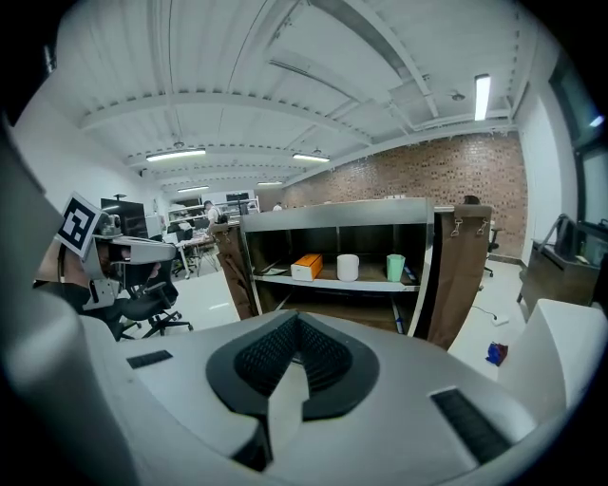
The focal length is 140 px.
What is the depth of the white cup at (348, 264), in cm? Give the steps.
Real size ≈ 10.5 cm
Edges: (348, 254), (348, 281)
Apparent size = 281 − 254 = 27 px
Distance from the camera = focal length × real size ÷ apparent size = 140 × 10.5 ÷ 27 = 54.4 cm
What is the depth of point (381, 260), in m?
0.712
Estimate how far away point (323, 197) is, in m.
4.967
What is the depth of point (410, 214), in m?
0.376
